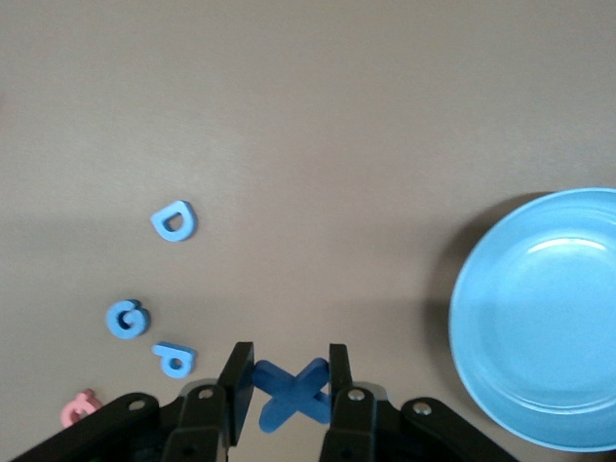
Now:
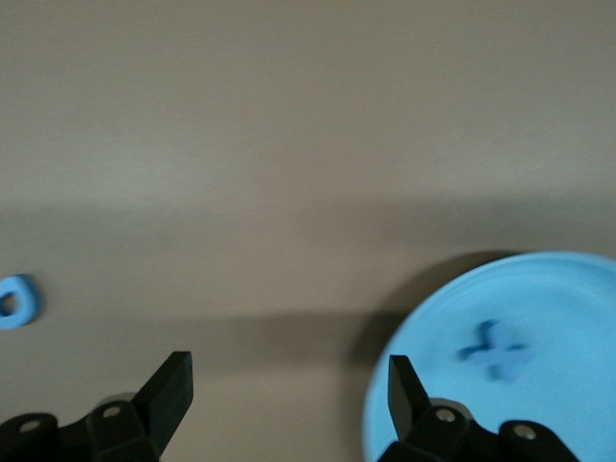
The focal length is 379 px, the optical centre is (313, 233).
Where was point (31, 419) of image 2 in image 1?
on the gripper
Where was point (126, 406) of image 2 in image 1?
on the gripper
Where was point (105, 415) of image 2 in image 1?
on the gripper
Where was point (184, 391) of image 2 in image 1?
on the gripper
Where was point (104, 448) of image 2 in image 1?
on the gripper
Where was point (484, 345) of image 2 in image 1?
moved
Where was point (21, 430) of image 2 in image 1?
on the gripper
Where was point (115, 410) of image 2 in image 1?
on the gripper
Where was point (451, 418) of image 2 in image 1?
on the gripper
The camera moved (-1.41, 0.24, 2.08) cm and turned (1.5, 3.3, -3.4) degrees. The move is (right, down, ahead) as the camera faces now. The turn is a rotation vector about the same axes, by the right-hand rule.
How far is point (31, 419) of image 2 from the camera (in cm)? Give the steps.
Same point in image 1: it moves with the camera, so can't triangulate
Estimated depth ≈ 10.1 cm
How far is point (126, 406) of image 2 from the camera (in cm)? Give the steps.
Same point in image 1: it moves with the camera, so can't triangulate
Estimated depth ≈ 11.0 cm
